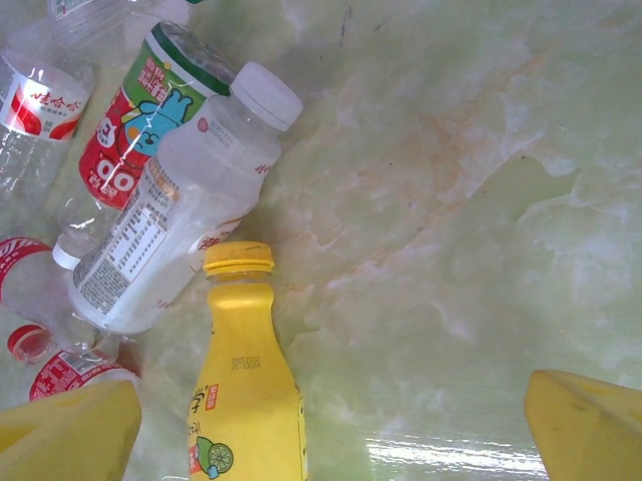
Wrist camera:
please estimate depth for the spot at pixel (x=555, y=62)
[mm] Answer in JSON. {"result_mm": 185}
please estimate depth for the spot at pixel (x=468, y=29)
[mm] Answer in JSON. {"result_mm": 204}
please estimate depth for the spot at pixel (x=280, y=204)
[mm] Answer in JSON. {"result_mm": 261}
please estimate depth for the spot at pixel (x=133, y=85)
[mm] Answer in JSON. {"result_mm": 239}
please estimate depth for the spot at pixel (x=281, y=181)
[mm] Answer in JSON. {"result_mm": 261}
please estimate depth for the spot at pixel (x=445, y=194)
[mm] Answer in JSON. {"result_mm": 210}
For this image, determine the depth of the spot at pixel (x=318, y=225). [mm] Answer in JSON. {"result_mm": 247}
